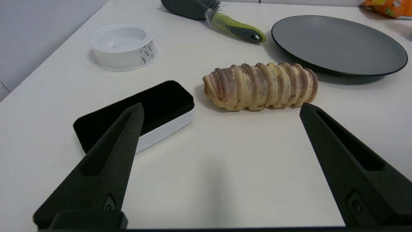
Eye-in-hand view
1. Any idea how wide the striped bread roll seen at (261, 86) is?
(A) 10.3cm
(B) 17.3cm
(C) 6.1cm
C
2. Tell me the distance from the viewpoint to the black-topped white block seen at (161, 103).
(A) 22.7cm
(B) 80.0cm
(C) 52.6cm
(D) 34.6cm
A
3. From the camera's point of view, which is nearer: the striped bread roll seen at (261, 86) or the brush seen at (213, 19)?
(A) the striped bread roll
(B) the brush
A
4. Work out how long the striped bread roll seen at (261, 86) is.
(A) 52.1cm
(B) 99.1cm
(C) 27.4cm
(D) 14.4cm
D
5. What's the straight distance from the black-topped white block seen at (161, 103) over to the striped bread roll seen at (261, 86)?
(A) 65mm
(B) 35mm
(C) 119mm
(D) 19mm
C
